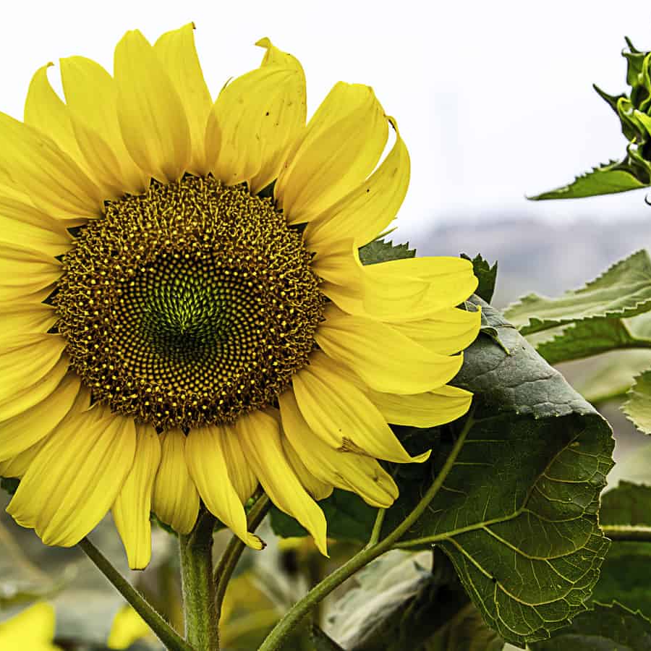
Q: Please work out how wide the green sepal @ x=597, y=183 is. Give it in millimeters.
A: I'd say 12mm.
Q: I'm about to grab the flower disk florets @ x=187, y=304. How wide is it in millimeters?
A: Looks like 100mm.
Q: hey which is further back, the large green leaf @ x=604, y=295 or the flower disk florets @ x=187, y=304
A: Farther: the large green leaf
